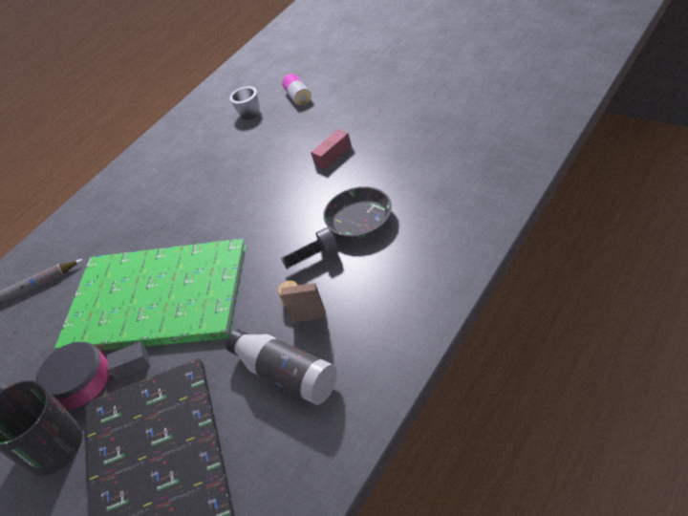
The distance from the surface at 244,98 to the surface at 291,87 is 3.6 inches.
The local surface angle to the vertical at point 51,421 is 1 deg.
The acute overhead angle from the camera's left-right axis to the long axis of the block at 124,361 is 19 deg.
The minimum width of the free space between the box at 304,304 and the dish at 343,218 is 4.5 inches.
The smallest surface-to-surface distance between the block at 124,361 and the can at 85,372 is 0.2 inches.
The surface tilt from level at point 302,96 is 90 deg.
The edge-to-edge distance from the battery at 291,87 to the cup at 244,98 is 2.1 inches.
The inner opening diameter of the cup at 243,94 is 1.6 inches.
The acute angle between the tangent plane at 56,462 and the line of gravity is 3 deg.
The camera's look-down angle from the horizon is 46 deg.
